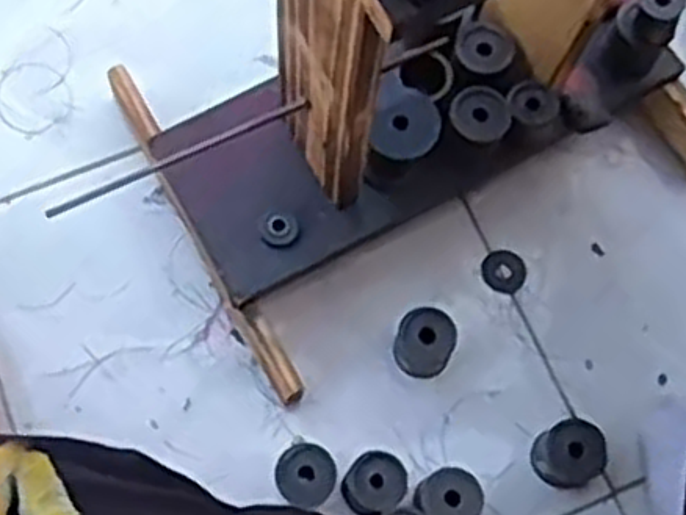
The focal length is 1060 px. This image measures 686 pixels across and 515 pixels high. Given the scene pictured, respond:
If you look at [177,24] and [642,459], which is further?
[177,24]

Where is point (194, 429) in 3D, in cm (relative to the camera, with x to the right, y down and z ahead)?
(-11.4, 13.2, 81.9)

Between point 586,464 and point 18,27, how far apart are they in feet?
1.937

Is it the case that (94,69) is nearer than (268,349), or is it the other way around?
(268,349)

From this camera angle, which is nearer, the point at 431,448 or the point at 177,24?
the point at 431,448

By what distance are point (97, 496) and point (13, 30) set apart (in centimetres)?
53.9

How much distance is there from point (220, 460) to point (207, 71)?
325mm

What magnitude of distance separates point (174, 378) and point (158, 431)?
0.042 m

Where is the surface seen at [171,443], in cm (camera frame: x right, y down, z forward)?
(-13.1, 14.2, 81.3)

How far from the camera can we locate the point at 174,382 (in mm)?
827

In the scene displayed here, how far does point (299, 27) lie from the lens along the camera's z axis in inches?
25.52

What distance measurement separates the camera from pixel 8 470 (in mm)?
488

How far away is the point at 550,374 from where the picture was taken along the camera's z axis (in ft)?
2.793

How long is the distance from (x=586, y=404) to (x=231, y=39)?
16.50 inches

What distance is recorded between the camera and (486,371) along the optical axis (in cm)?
85.2

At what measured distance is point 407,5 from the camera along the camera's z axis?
498mm

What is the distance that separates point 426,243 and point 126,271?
0.244 metres

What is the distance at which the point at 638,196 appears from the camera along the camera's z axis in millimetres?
906

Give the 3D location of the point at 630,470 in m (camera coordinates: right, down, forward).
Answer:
(0.214, 0.159, 0.829)

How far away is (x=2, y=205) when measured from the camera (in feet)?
2.821

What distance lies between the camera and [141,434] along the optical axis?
0.812 m
